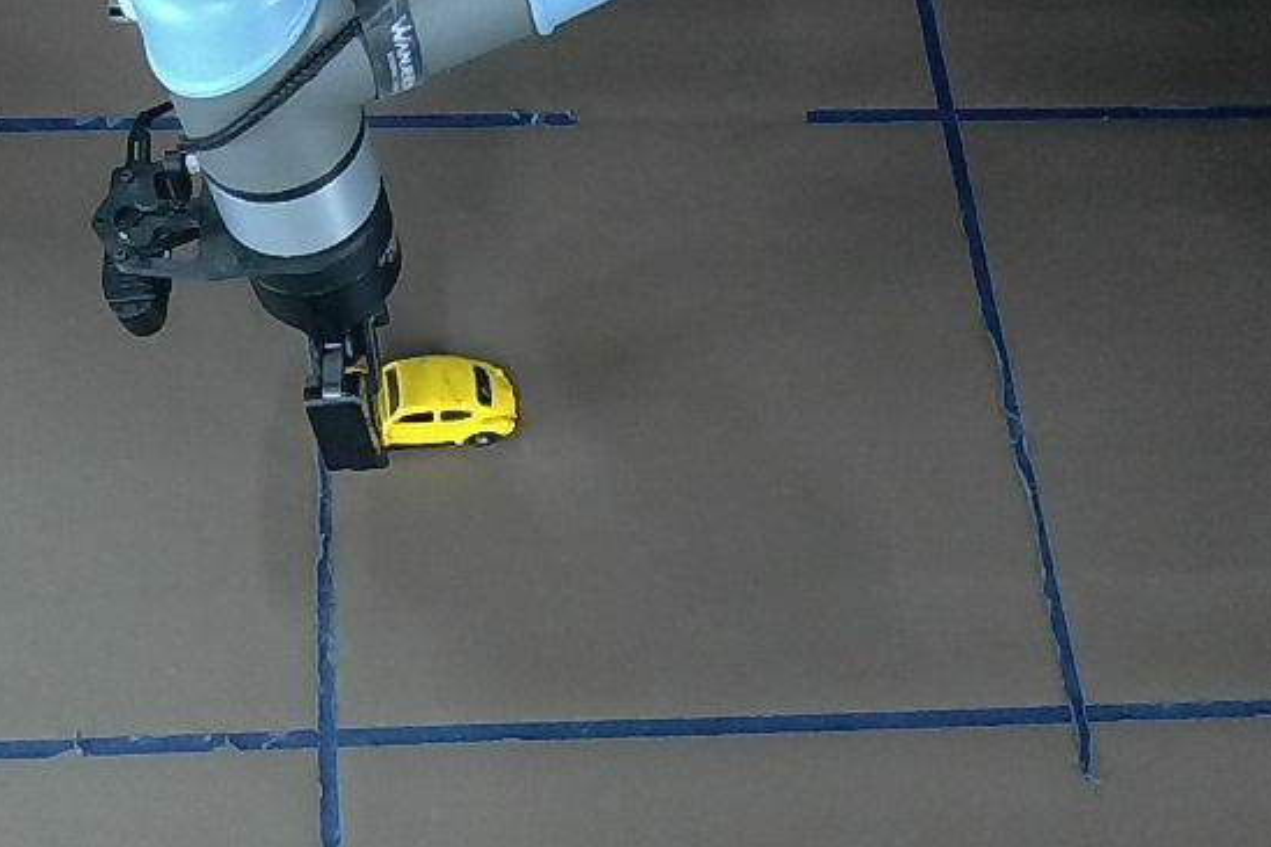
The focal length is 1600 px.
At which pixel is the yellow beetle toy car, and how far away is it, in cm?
(420, 400), 87.3 cm
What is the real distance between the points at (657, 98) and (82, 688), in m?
0.514
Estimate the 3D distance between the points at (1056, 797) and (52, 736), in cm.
52.6
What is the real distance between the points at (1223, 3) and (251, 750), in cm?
81.4
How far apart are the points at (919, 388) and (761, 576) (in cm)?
15.8
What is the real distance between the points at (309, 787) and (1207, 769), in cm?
47.4
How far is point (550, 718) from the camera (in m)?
0.843
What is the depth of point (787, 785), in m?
0.835
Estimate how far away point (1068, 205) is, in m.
0.998
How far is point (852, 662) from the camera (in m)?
0.861
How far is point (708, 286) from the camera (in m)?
0.960
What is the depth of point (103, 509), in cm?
88.1
